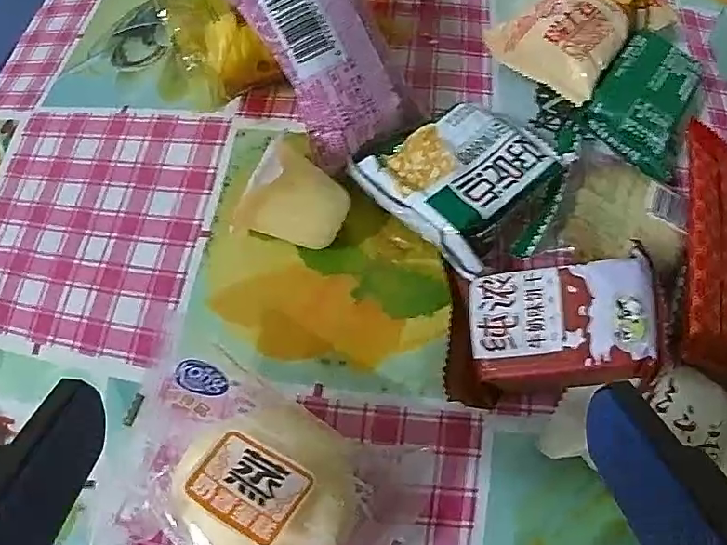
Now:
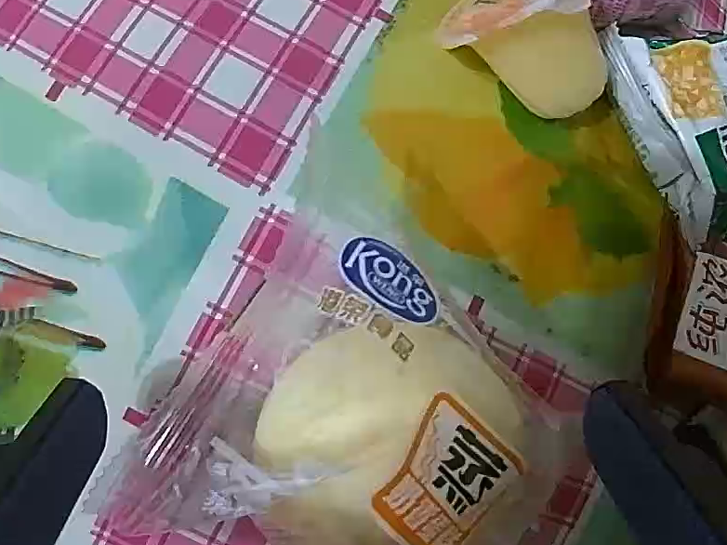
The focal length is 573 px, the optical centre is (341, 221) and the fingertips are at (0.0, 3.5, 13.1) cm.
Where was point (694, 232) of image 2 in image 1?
[466, 266]
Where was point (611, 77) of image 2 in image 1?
[362, 195]
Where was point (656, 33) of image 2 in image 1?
[390, 142]
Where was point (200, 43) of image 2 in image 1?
[104, 295]
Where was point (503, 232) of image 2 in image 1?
[333, 333]
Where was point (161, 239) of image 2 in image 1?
[112, 413]
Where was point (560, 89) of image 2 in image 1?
[313, 225]
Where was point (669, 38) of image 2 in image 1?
[402, 138]
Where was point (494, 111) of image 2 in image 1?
[294, 258]
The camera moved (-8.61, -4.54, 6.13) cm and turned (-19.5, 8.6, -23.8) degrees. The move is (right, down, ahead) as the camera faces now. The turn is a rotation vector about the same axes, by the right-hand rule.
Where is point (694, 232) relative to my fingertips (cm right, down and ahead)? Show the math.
Same point in image 1: (466, 266)
Lens distortion: too large to triangulate
Depth: about 14.8 cm
Right of the camera: about 10.6 cm
Down from the camera: about 0.3 cm
From the fingertips = (right, down, depth) - fingertips = (10.6, 0.3, 14.8) - (0.0, 3.5, 13.1) = (10.6, -3.2, 1.7) cm
Would the fingertips close on that exact spot? no
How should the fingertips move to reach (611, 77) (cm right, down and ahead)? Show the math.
Same point in image 1: (362, 195)
Lens distortion: too large to triangulate
Depth: about 16.0 cm
Right of the camera: about 8.4 cm
Down from the camera: about -4.5 cm
From the fingertips = (right, down, depth) - fingertips = (8.4, -4.5, 16.0) - (0.0, 3.5, 13.1) = (8.4, -8.0, 2.9) cm
Would the fingertips close on that exact spot? no
